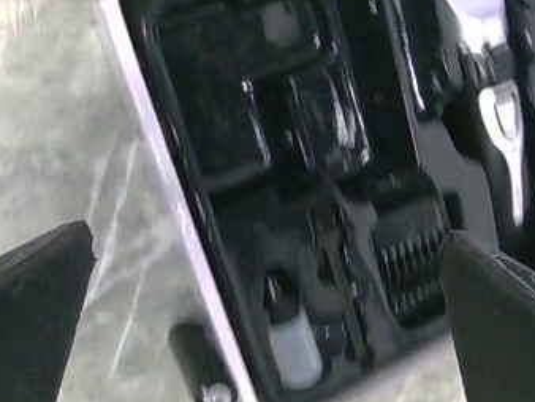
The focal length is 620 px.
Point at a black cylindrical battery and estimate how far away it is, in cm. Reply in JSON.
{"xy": [201, 367], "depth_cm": 26.7}
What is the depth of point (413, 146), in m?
0.289
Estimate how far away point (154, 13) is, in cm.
23.1
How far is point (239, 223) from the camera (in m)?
0.258
